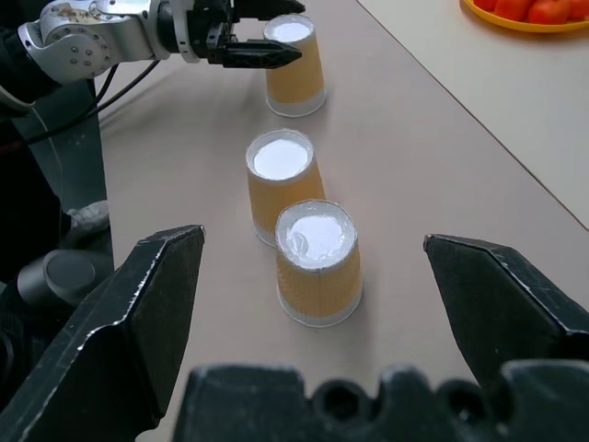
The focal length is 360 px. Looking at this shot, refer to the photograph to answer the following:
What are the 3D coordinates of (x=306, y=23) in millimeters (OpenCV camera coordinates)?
(16, -193, 353)

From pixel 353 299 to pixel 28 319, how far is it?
0.375 metres

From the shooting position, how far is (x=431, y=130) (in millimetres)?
396

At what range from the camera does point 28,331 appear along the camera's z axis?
0.398 m

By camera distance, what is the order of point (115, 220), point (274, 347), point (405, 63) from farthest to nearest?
1. point (405, 63)
2. point (115, 220)
3. point (274, 347)

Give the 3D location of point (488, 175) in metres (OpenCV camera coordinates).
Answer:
(0.194, -0.045, 0.353)

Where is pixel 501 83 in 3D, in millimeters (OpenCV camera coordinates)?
(253, -165, 430)

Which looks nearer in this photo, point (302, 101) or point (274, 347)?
point (274, 347)

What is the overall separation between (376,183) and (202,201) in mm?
175

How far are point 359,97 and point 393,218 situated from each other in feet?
0.591

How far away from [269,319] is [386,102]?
28.9 cm

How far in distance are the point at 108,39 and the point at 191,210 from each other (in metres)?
0.176

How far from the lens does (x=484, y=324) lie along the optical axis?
0.076 meters

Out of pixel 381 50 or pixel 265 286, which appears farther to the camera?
pixel 381 50

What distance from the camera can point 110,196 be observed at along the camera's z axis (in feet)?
1.248

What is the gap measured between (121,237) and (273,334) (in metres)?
0.180

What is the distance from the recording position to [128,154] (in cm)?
41.4

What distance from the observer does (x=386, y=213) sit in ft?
1.111

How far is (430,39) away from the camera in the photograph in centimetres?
49.9

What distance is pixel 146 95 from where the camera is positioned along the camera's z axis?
1.541ft

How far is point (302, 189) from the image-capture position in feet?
0.889

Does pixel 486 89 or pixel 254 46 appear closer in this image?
pixel 254 46

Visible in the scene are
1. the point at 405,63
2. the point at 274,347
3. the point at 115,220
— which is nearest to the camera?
the point at 274,347
